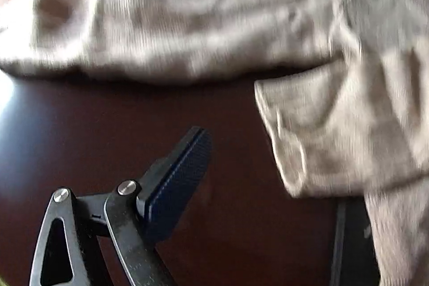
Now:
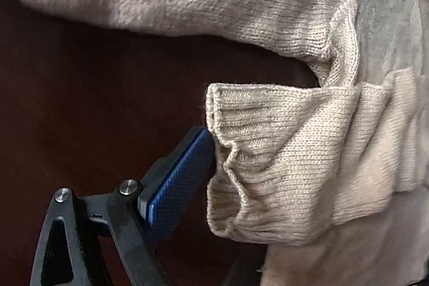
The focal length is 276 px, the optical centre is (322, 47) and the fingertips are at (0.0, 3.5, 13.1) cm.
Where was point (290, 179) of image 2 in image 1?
[342, 132]
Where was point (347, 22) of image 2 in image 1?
[342, 31]
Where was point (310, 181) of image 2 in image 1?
[359, 129]
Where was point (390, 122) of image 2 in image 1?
[428, 75]
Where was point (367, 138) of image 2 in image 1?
[409, 90]
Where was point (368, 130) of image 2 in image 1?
[404, 84]
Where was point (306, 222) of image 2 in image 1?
[371, 162]
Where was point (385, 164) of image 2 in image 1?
out of view
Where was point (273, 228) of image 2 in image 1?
[342, 173]
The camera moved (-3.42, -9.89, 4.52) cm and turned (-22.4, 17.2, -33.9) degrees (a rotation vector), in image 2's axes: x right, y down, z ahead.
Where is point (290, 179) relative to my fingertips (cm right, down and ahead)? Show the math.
In image 1: (342, 132)
Lens distortion: significant, but it mostly cancels in the depth
Corrected for the turn = (342, 132) rotated by (22.4, -17.2, 33.9) degrees = (243, 0)
Disparity in y = 0 - 179 = -179 px
Pixels from centre = 0 - 47 = -47 px
Depth = (focal length × move down - pixels from centre × move ahead) / disparity = (276 × (-9.89) - (-47) × 4.52) / (-179) = (-2729.64 - (-212.44)) / (-179) = -2517.2 / (-179) = 14.1 cm
Right of the camera ≈ -1.8 cm
Down from the camera ≈ 7.4 cm
Offset = (right, down, depth) - fingertips = (-1.8, 7.4, 14.1) - (0.0, 3.5, 13.1) = (-1.8, 3.9, 1.0) cm
If I closed now, would that point be between the fingertips? no
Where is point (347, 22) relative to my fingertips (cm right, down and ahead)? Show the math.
In image 1: (342, 31)
Lens distortion: small
Corrected for the turn = (342, 31) rotated by (22.4, -17.2, 33.9) degrees = (301, -91)
Disparity in y = -91 - 22 = -113 px
Pixels from centre = -91 - 47 = -138 px
Depth = (focal length × move down - pixels from centre × move ahead) / disparity = (276 × (-9.89) - (-138) × 4.52) / (-113) = (-2729.64 - (-623.76)) / (-113) = -2105.88 / (-113) = 18.6 cm
Right of the camera = (x - centre x) × depth / focal length = (347 - 322) × 18.6 / 276 = 1.7 cm
Down from the camera = (y - centre y) × depth / focal length = (22 - 47) × 18.6 / 276 = -1.7 cm
Offset = (right, down, depth) - fingertips = (1.7, -1.7, 18.6) - (0.0, 3.5, 13.1) = (1.7, -5.2, 5.5) cm
If I closed now, would that point be between the fingertips? no
